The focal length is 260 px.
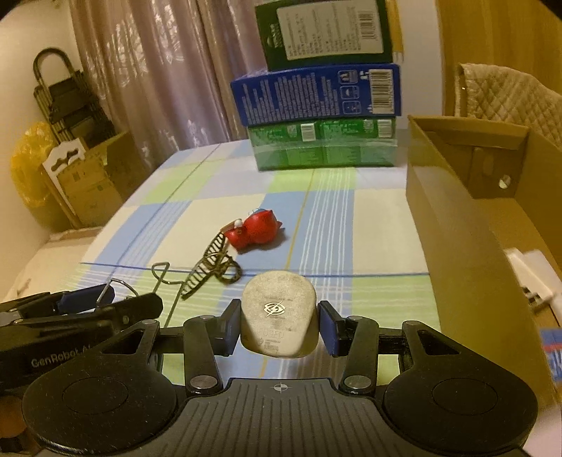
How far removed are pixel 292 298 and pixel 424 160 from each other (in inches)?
8.49

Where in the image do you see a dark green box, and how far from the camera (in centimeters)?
[327, 32], 29.8 centimeters

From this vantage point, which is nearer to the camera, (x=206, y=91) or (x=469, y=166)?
(x=469, y=166)

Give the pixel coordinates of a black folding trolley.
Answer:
(66, 106)

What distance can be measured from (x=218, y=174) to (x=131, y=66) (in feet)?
4.733

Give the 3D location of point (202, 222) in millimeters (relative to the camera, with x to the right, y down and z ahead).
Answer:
(-127, -34, 418)

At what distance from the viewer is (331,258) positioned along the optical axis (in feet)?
1.007

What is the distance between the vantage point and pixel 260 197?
1.435 feet

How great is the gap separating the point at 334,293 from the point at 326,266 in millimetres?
40

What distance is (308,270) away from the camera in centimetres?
30.0

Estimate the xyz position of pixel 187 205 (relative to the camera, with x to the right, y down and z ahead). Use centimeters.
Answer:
(-17.4, -7.1, 47.0)

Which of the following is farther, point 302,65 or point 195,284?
point 302,65

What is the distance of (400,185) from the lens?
1.279ft

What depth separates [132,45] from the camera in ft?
3.585

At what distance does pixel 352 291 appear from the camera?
26.6cm

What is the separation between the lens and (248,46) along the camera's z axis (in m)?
1.101

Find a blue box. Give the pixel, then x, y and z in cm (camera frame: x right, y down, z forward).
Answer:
(315,94), at (5.7, -24.1, 37.6)

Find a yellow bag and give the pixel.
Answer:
(28, 169)

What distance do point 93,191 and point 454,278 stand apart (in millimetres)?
1343

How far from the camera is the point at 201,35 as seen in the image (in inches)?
41.59

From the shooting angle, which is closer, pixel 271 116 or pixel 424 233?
pixel 424 233
